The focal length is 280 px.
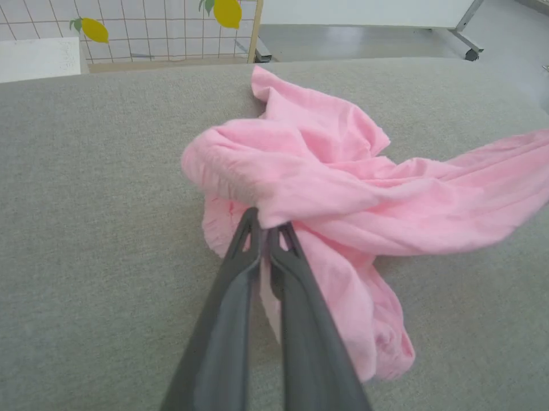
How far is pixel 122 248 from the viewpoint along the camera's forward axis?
0.186 metres

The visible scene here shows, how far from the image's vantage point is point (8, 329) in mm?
147

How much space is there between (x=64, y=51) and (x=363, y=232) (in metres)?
0.783

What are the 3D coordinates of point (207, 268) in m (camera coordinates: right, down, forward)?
(-0.047, 0.043, 0.194)

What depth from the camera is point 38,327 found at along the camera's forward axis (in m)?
0.152

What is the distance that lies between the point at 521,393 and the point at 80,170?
15.06 inches

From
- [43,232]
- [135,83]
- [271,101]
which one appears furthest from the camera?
[135,83]

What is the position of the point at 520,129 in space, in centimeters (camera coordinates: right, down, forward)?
(35.3, -10.9, 41.2)

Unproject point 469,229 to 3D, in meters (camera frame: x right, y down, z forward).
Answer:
(0.113, 0.014, 0.169)

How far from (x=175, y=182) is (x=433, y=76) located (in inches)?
17.37

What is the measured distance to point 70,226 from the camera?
185 millimetres

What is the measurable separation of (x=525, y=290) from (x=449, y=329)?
10.4 cm

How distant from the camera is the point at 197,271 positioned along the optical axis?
191 millimetres

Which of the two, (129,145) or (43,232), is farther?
(129,145)

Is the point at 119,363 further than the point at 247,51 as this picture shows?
No

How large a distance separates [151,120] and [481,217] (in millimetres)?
271

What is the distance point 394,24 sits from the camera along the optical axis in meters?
1.210

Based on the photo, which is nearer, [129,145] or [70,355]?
[70,355]

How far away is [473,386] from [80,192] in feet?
1.058

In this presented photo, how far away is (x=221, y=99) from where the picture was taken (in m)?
0.296

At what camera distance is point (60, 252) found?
0.575 ft

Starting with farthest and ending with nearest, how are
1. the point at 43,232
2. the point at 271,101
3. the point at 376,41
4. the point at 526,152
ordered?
the point at 376,41
the point at 271,101
the point at 526,152
the point at 43,232

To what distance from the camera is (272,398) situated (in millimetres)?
167
